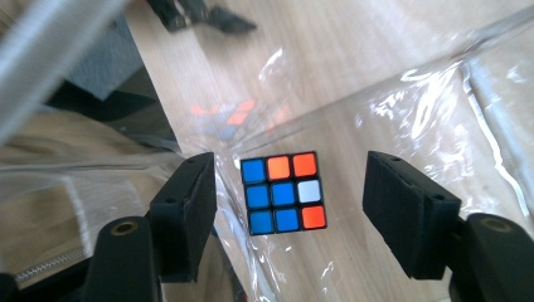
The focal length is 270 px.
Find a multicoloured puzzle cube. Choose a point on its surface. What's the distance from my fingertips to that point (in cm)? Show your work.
Where the fingertips would meet: pixel (288, 166), depth ≈ 11.2 cm
Multicoloured puzzle cube: pixel (284, 200), depth ≈ 19.3 cm
Ahead = object depth − fingertip depth = 19.3 − 11.2 = 8.1 cm
Right of the fingertips ≈ 0.3 cm
Down from the fingertips ≈ 2.9 cm
Distance = √(ahead² + right² + down²) = √(8.1² + 0.3² + 2.9²) = 8.6 cm
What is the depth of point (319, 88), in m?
0.245
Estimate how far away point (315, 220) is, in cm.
19.1
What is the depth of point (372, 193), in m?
0.100
